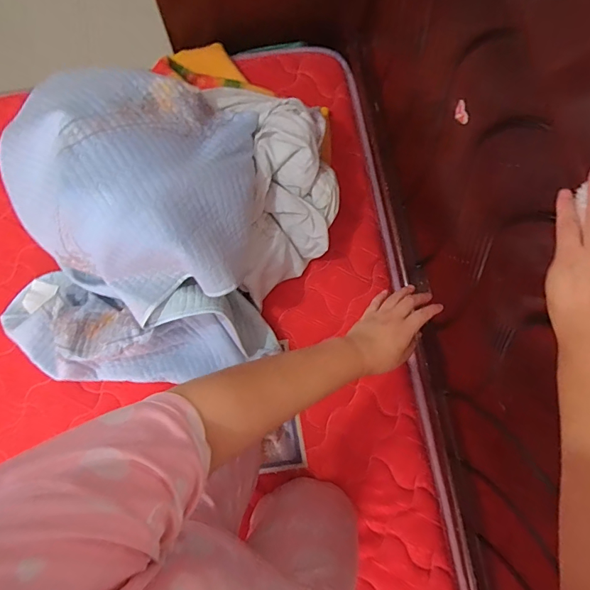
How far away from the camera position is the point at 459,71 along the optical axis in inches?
23.60

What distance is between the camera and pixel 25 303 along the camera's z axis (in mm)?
873

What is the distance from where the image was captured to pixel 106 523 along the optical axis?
259mm

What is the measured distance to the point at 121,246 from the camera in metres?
0.65

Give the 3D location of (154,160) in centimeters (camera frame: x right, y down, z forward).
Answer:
(-22.6, -21.7, 64.5)

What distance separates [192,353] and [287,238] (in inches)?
13.01

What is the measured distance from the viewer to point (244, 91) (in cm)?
88.8

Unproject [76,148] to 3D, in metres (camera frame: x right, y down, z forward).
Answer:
(-0.338, -0.226, 0.618)

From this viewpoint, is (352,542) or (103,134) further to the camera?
(352,542)

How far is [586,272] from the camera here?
39.1cm

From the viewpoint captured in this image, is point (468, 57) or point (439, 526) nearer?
point (468, 57)

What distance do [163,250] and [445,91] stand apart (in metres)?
0.51

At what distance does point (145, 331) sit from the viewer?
788 mm

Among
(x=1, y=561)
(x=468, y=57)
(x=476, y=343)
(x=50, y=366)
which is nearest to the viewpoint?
(x=1, y=561)

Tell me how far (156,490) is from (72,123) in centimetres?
59.3

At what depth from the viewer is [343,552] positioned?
693 mm

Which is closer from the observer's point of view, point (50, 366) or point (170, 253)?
point (170, 253)

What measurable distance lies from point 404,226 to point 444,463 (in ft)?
1.53

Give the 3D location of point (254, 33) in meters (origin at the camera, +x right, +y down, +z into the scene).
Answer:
(-0.099, -0.635, 0.968)

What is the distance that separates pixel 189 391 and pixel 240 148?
1.650ft

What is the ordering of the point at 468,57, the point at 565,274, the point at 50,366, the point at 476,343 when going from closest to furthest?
the point at 565,274 → the point at 468,57 → the point at 476,343 → the point at 50,366

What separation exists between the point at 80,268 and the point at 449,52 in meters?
0.74

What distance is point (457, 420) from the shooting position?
0.77m
